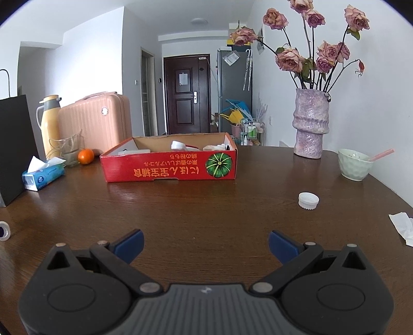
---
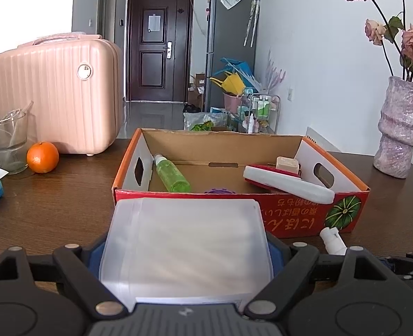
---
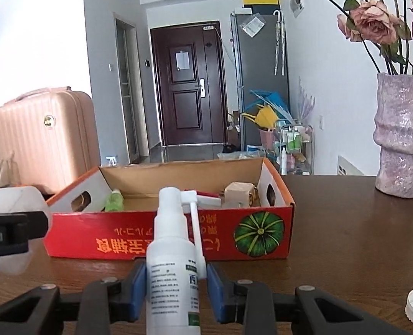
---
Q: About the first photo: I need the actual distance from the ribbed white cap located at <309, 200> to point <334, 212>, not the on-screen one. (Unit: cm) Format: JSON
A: {"result_cm": 6.0}
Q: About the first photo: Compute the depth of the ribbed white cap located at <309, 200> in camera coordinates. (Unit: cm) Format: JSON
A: {"result_cm": 31.7}
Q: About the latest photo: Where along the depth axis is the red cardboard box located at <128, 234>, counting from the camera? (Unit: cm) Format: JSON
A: {"result_cm": 32.2}
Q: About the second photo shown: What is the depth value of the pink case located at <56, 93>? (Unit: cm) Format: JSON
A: {"result_cm": 42.2}
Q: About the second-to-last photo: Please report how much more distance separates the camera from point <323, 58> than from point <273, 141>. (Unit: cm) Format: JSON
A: {"result_cm": 82.1}
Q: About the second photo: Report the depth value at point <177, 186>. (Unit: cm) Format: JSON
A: {"result_cm": 37.3}
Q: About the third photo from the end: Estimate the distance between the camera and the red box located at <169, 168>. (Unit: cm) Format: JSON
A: {"result_cm": 42.6}
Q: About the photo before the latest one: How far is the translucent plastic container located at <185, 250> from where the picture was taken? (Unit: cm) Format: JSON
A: {"result_cm": 11.1}
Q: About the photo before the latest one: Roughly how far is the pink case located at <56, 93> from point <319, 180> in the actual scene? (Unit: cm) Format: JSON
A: {"result_cm": 50.8}
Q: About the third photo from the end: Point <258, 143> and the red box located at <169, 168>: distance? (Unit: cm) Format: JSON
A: {"result_cm": 191.3}
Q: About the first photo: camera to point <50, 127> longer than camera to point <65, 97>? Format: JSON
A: {"result": false}
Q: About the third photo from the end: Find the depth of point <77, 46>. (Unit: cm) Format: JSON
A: {"result_cm": 204.4}
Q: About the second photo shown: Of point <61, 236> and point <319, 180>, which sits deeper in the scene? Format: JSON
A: {"result": "point <319, 180>"}
